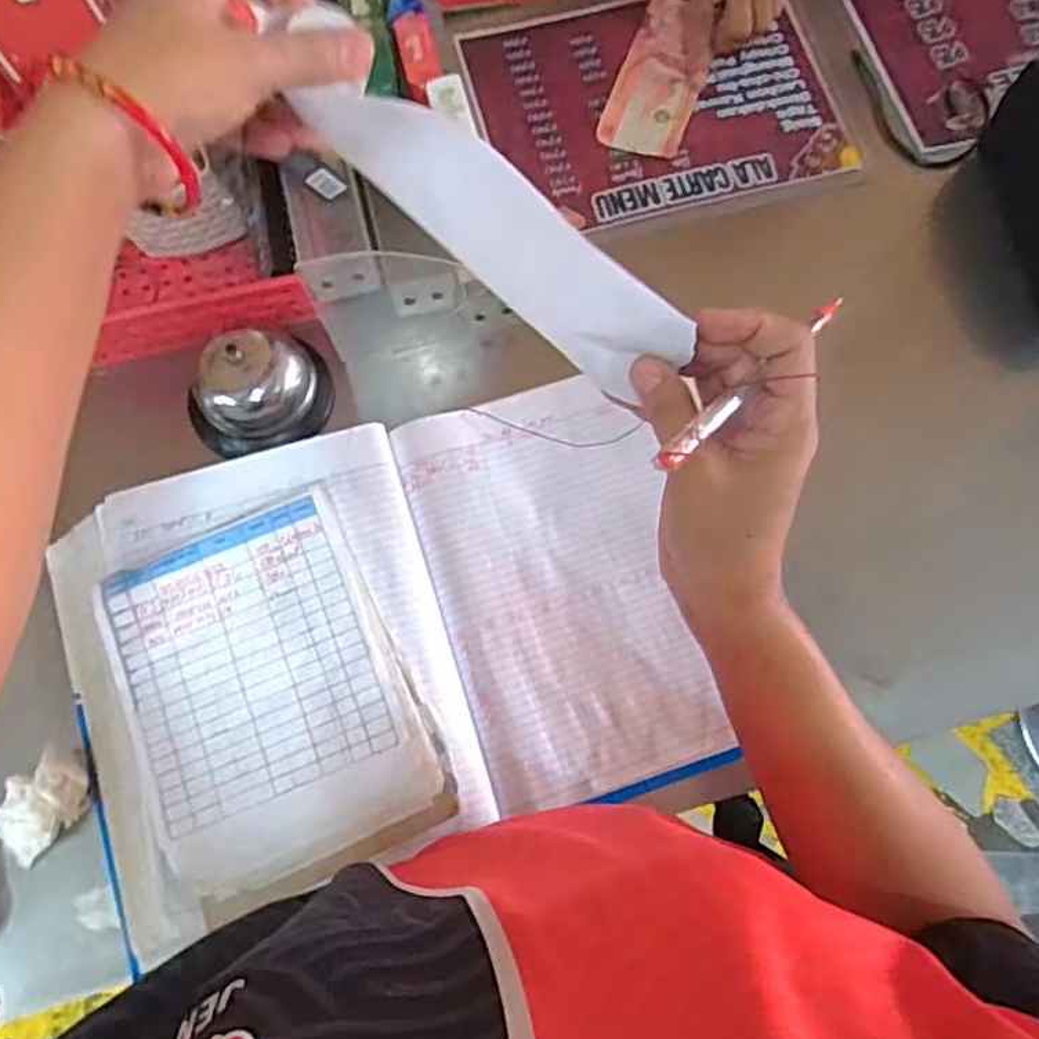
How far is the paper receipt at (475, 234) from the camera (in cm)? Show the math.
Edge pixels: (292, 90), (636, 395)
Real span ≈ 20.4 cm
Span in pixels = sqrt((636 - 292)^2 + (395 - 90)^2) = 460 px
Focal length ≈ 770 px
Depth = focal length * real span / span in pixels = 770 * 20.4 / 460 = 34.1 cm
